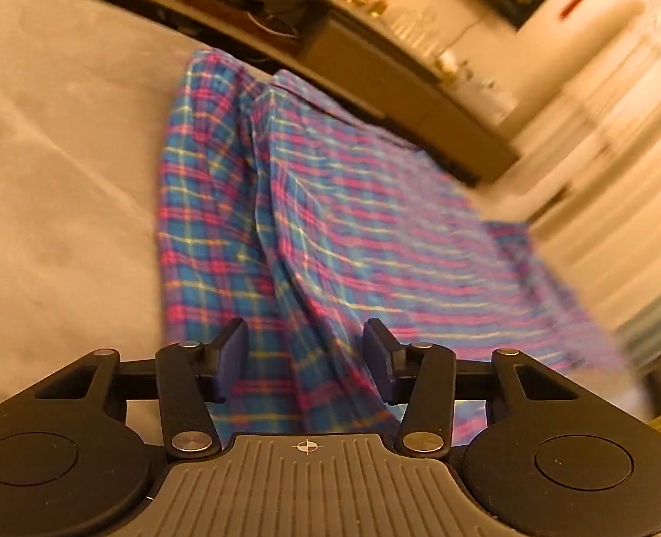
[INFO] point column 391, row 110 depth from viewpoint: 60.0 inches
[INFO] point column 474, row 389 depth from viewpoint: 3.8 inches
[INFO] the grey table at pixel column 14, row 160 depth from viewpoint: 6.2 inches
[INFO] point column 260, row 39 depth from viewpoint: 48.6 inches
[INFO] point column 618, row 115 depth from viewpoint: 60.6 inches
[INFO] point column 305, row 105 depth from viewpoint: 13.3 inches
